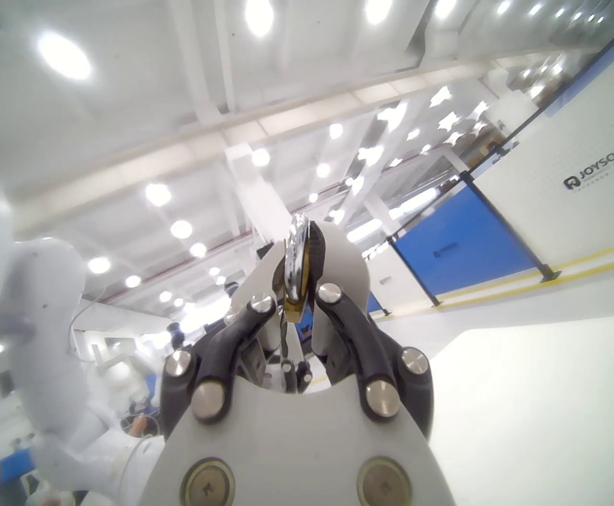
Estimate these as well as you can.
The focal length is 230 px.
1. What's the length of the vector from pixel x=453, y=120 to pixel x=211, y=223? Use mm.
The distance is about 7043mm.
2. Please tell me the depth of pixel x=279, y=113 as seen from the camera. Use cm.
I'd say 406.6cm.
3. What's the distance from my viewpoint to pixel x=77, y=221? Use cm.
About 363.2cm.
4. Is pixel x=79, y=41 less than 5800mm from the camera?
Yes.
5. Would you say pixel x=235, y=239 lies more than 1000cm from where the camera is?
No.
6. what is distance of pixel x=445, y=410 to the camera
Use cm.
The depth is 40.3cm.
